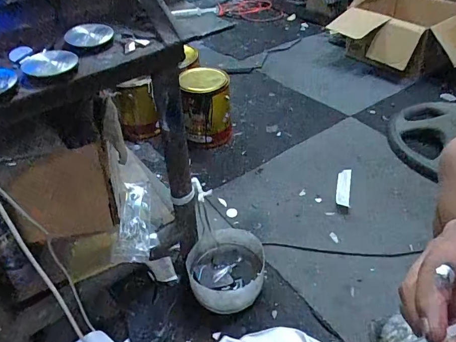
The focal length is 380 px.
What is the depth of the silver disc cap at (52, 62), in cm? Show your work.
Edges: (19, 63), (78, 63)
Physical size ≈ 6.3 cm
Size in pixels = 78 - 19 = 59 px
Depth = focal length * physical size / size in pixels = 380 * 6.3 / 59 = 40.6 cm
